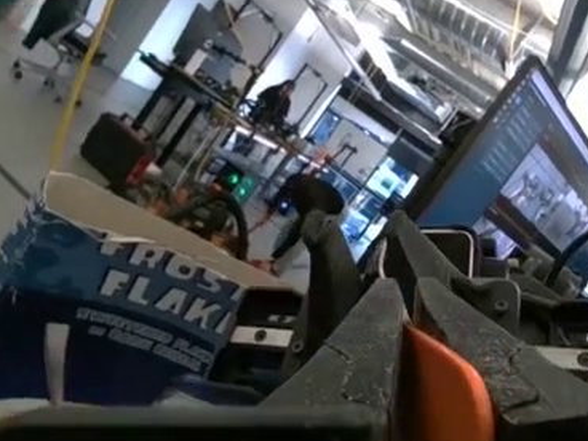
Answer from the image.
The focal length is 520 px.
As far as I can tell, pixel (285, 99) is 17.2 ft from the camera.
The camera's distance to pixel (467, 416) comes out to 0.2 ft.
Pixel (516, 43) appears at a camera distance of 12.8 ft.
When pixel (334, 37) and pixel (115, 363) are compared by camera distance, the farther is pixel (334, 37).
The 3D distance between pixel (67, 8) and pixel (285, 99) comes to 7.4 ft.
As far as I can tell, pixel (10, 87) is 15.5 ft from the camera.
As far as I can tell, pixel (67, 8) is 17.3 ft from the camera.
